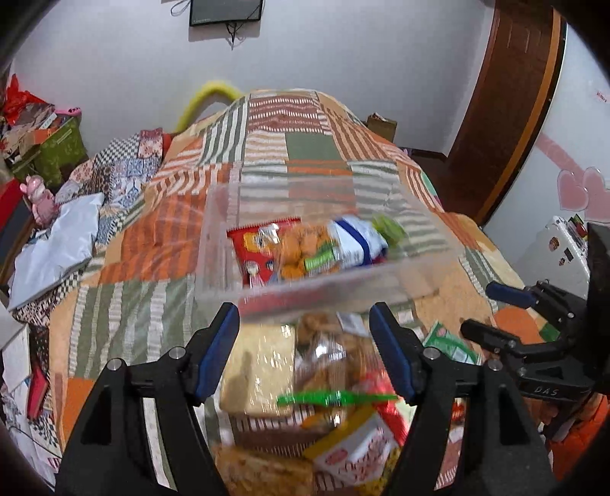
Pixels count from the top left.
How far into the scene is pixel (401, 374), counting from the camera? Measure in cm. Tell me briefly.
About 6.7 cm from the camera.
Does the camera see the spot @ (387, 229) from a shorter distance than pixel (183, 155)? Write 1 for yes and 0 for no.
1
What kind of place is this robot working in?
It looks like a bedroom, with a patterned bedspread under the items.
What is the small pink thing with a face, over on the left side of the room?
A pink toy animal
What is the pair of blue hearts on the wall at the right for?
The hearts on the wall are pink, not blue, and they look like decoration.
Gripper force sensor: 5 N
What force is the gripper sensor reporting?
5 N
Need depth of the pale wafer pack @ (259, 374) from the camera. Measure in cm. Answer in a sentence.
Its depth is about 15.0 cm.
